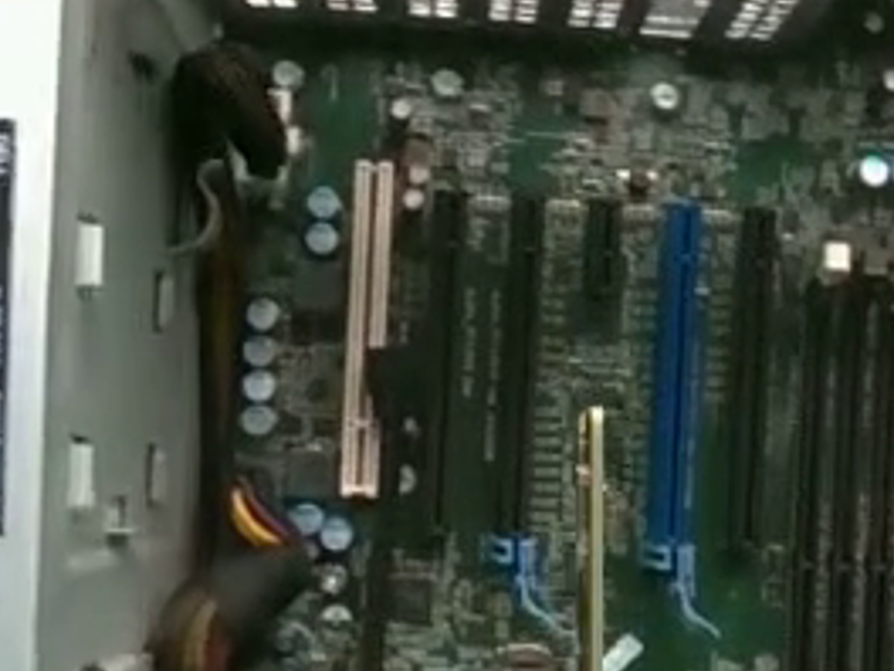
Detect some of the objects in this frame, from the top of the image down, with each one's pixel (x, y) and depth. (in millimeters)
- white expansion slot: [374, 184]; 344 mm
- black memory slot: [526, 218]; 351 mm
- black memory slot: [756, 249]; 355 mm
- blue expansion slot: [678, 323]; 352 mm
- black memory slot: [438, 347]; 354 mm

